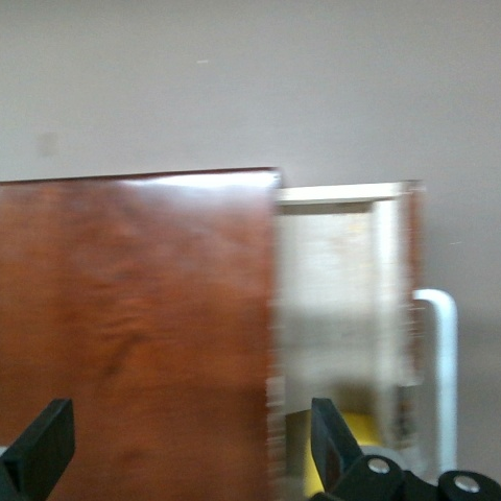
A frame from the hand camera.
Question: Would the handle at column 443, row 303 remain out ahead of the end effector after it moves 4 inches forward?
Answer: Yes.

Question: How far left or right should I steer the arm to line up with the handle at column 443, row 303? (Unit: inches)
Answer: 7.2 inches right.

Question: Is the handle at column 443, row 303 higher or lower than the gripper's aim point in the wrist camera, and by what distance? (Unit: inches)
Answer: 0.5 inches up.

